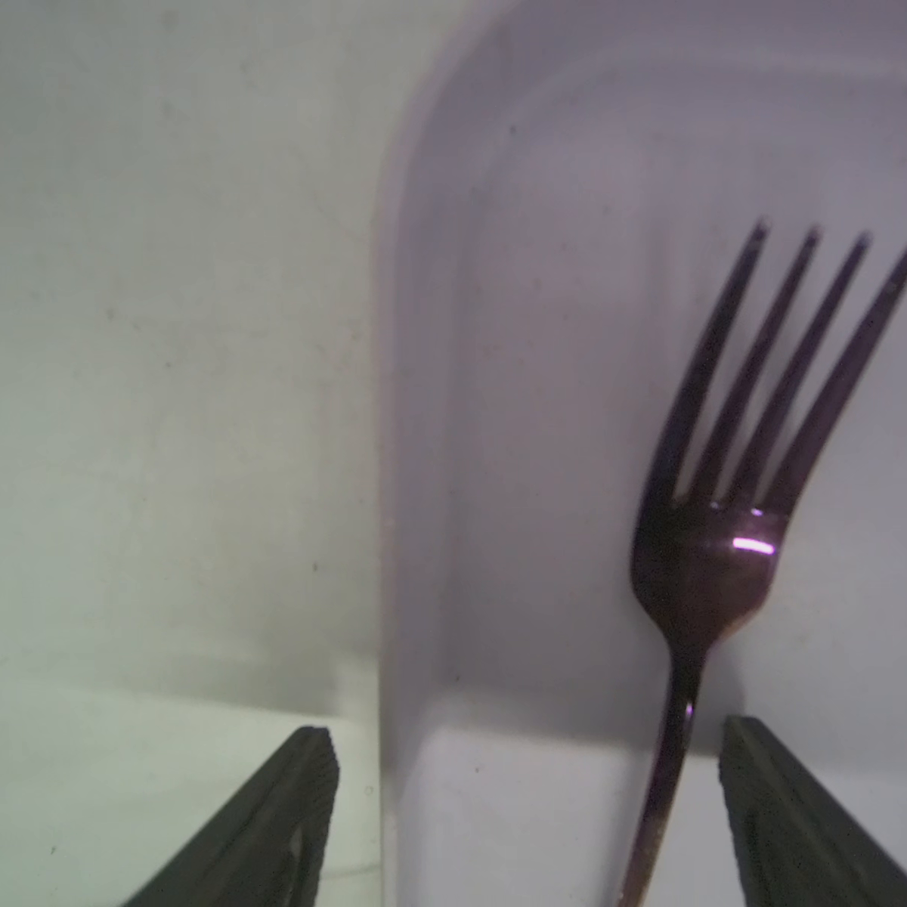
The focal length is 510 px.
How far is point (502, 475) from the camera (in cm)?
7.7
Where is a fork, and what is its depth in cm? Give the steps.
Position in the image: (707, 540)
Opposite edges: (636, 519), (773, 578)
Size in the image = √((773 - 636)² + (578 - 519)²) = 149 px
Physical size ≈ 2.3 cm
Distance from the camera = focal length · physical size / size in the image = 510 · 2.3 / 149 = 7.9 cm
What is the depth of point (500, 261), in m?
0.068
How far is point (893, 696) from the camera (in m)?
0.087
